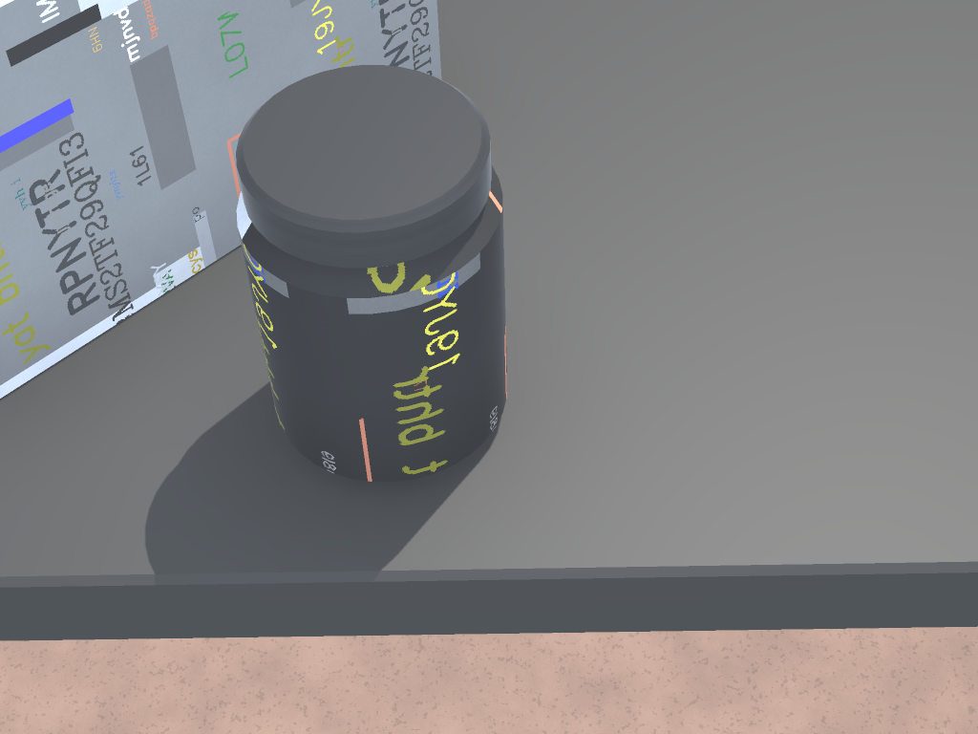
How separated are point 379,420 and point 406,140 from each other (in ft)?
0.235

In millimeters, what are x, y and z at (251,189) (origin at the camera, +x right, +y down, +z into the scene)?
(-54, -40, 337)

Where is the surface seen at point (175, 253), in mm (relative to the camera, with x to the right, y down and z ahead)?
(-93, -33, 441)

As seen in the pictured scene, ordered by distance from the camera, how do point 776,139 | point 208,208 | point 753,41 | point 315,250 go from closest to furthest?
1. point 315,250
2. point 208,208
3. point 776,139
4. point 753,41

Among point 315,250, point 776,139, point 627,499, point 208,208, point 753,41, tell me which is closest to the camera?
point 315,250

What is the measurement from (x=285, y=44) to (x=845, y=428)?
0.628 ft

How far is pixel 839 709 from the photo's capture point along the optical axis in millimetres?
1130

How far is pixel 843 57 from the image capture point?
515 millimetres

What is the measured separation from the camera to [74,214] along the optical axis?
0.404 m

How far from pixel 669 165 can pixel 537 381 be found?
0.101 meters

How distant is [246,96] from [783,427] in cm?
17.8

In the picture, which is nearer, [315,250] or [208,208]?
[315,250]

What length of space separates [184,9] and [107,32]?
0.024 m

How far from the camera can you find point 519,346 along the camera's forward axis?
0.430 m

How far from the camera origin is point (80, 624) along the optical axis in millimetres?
396

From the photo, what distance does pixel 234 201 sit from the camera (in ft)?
1.466

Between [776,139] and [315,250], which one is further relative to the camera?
[776,139]

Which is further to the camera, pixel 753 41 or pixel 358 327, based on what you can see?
pixel 753 41

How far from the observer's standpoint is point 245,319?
0.440 metres

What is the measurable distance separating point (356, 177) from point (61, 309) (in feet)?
0.411

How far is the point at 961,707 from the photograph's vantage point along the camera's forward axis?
1129 millimetres

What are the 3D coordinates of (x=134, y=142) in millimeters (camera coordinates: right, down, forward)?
(-97, -61, 405)

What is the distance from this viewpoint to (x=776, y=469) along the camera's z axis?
398mm
